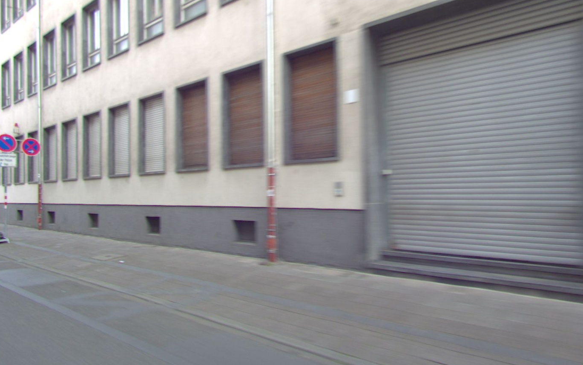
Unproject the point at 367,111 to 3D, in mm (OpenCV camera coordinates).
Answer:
(1215, -1083, 6681)

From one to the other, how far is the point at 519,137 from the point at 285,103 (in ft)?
13.4

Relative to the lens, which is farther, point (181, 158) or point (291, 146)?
point (181, 158)

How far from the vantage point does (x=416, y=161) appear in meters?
6.54

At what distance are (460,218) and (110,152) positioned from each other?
10524 mm

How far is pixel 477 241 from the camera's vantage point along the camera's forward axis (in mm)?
5859

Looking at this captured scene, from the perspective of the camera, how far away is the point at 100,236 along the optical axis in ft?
43.4

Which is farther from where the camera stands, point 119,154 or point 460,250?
point 119,154

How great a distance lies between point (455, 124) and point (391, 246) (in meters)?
2.10

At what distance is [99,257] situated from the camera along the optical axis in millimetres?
10003

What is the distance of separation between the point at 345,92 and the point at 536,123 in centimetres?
289

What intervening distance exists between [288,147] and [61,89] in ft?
37.0

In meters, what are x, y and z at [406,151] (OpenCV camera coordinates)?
(1.82, -0.48, 6.65)

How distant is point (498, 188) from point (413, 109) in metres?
1.73

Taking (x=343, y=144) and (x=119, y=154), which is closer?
(x=343, y=144)

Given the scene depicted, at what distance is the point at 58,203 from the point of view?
51.0 ft

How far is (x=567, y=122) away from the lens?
5.14m

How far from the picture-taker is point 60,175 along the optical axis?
50.9 feet

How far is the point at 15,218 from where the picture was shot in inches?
746

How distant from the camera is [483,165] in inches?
231

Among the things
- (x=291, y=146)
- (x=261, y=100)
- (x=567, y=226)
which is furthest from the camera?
(x=261, y=100)

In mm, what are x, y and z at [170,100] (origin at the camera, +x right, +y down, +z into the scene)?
(-2955, -1954, 10615)

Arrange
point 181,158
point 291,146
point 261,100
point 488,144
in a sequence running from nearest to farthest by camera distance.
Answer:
point 488,144
point 291,146
point 261,100
point 181,158
